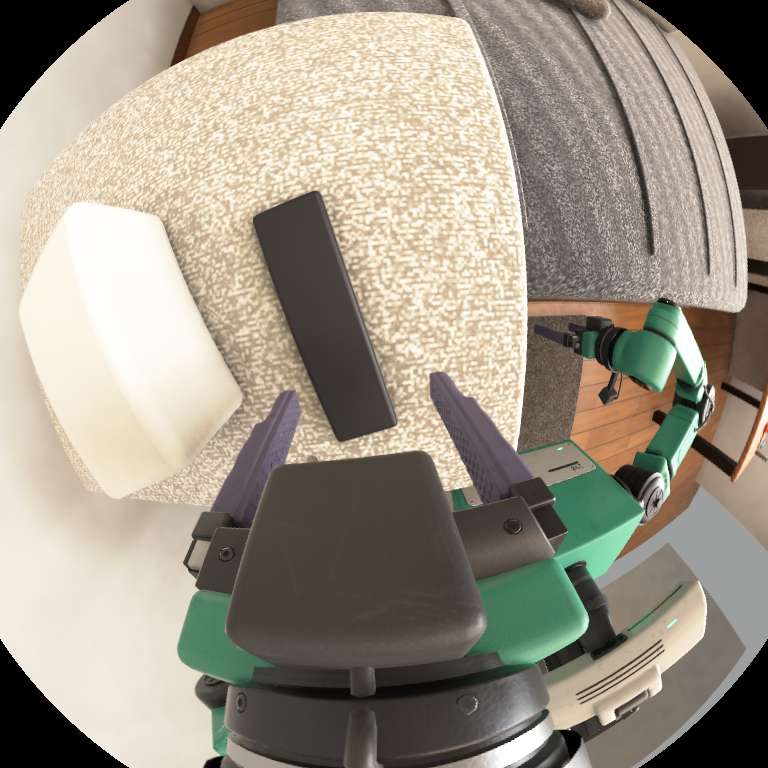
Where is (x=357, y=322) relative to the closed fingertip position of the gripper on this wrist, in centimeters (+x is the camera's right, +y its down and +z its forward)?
(-0.5, -4.6, 1.1)

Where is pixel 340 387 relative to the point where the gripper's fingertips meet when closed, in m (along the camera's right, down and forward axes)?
(-0.018, -0.003, 0.026)

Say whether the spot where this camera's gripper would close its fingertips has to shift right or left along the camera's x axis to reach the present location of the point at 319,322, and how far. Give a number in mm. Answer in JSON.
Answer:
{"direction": "left", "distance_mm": 30}

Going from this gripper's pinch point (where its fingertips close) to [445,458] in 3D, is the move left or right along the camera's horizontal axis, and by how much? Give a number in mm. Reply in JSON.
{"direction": "right", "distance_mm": 67}

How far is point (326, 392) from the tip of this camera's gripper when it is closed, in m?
0.039

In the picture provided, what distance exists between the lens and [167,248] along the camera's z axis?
0.145 m

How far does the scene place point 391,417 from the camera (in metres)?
0.205

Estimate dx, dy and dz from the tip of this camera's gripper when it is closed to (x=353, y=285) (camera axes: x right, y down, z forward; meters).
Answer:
(-0.009, -0.074, 0.015)

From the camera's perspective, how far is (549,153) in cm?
26.4

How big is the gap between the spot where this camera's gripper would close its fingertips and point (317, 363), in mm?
43

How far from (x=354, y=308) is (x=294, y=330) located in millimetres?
43

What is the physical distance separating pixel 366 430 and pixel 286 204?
17.1 cm

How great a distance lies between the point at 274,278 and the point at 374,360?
0.088m

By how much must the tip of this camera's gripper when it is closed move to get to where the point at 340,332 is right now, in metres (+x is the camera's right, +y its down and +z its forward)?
(-0.016, -0.040, 0.012)

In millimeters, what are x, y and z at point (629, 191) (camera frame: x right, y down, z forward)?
(452, -354, 276)

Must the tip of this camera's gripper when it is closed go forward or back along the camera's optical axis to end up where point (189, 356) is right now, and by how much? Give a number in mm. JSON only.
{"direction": "back", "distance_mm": 21}

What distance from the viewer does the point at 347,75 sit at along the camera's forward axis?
11.8cm

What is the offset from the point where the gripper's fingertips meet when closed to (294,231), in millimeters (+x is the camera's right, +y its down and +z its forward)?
(-45, -104, -14)

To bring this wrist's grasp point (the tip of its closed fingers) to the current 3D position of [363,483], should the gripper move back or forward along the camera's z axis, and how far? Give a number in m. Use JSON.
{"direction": "back", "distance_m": 0.125}

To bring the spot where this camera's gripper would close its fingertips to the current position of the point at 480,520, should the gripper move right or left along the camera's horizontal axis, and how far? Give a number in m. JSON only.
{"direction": "right", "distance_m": 0.035}
